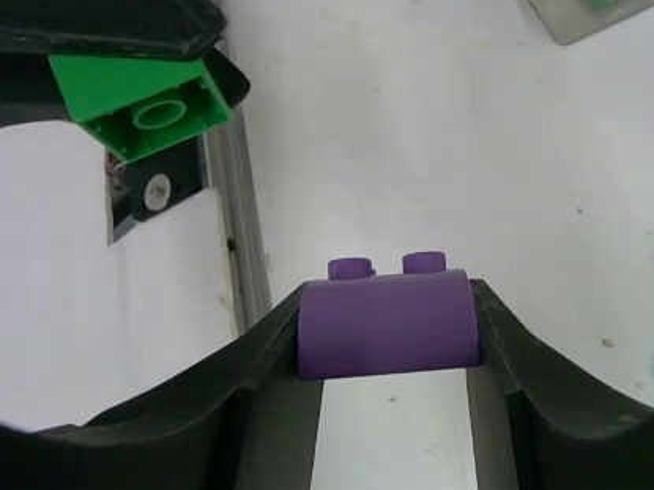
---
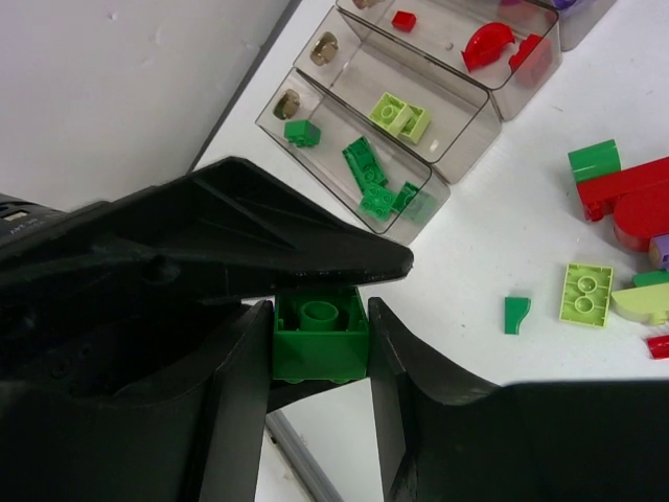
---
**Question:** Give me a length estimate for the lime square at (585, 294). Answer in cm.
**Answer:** 4.7cm

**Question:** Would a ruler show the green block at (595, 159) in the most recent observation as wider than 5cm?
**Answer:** nope

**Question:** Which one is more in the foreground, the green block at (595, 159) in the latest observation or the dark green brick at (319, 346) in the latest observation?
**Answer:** the dark green brick

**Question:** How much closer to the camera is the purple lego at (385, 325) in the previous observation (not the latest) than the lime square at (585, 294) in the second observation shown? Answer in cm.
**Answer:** 20.7cm

